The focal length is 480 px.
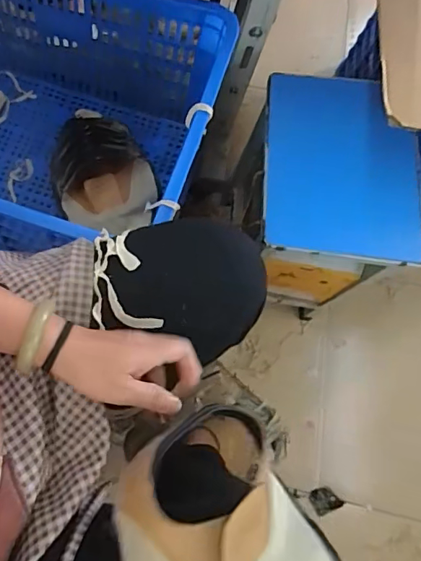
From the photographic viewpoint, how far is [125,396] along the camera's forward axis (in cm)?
39.5

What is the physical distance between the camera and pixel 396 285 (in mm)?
1252

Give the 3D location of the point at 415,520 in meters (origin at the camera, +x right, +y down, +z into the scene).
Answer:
(0.373, 0.457, 1.107)

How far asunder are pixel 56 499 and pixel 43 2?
2.435 ft

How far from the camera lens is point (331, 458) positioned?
1121 mm

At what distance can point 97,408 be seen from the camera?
449 millimetres

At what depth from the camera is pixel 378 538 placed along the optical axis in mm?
1066

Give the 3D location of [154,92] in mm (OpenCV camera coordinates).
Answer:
(-114, -364, 878)

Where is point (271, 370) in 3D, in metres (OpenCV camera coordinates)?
(0.117, 0.194, 1.165)

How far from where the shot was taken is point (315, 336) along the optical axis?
3.915 ft

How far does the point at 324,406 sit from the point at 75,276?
836 mm

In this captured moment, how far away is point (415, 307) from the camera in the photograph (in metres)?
1.249

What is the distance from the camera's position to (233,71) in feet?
3.054

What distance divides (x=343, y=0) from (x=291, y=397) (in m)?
1.237

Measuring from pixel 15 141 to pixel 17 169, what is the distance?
6.9cm

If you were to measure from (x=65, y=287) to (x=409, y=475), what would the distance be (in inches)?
37.47

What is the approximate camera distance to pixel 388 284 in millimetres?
1246
